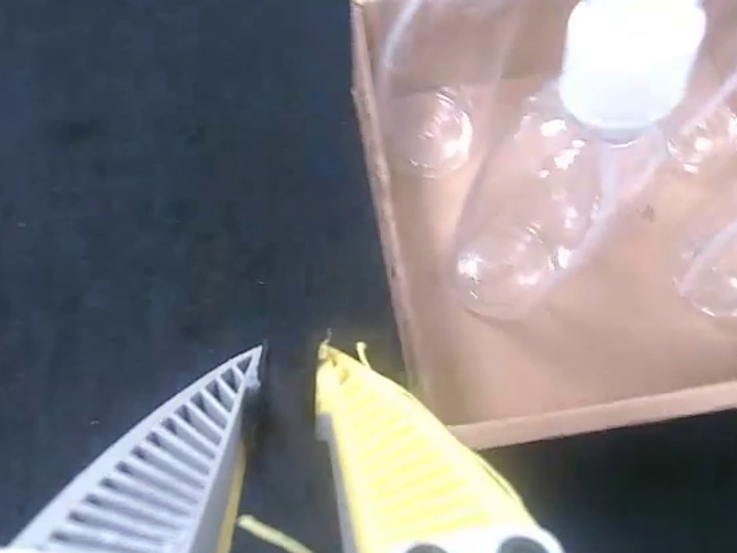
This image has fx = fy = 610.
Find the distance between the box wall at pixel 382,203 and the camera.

~19.0 centimeters

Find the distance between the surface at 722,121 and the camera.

~24.8 centimeters

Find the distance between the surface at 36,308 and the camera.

~22.0 centimeters

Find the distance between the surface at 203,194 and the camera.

~23.6 centimeters

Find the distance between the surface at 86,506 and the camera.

~8.4 centimeters

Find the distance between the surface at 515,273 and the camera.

~22.6 centimeters

